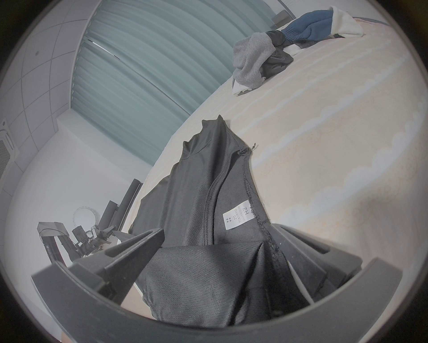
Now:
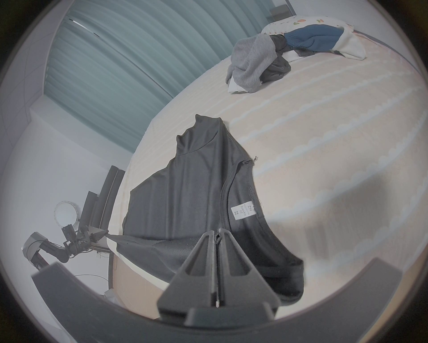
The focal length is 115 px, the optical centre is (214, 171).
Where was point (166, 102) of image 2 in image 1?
[185, 119]
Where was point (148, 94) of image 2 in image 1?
[167, 112]
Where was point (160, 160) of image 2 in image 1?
[169, 168]
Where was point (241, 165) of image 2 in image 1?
[237, 156]
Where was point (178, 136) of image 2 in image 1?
[184, 142]
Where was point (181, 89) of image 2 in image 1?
[197, 105]
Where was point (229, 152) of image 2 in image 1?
[226, 147]
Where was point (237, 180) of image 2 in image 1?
[232, 176]
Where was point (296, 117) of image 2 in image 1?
[301, 94]
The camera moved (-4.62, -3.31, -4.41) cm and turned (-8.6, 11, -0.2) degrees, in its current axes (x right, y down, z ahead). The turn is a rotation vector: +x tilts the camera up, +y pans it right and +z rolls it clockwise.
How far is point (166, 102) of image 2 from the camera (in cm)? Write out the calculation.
Match in image 1: (185, 119)
Lens distortion: too large to triangulate
Estimated depth ≈ 143.9 cm
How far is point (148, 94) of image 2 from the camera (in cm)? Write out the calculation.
Match in image 1: (167, 112)
Lens distortion: too large to triangulate
Estimated depth ≈ 130.2 cm
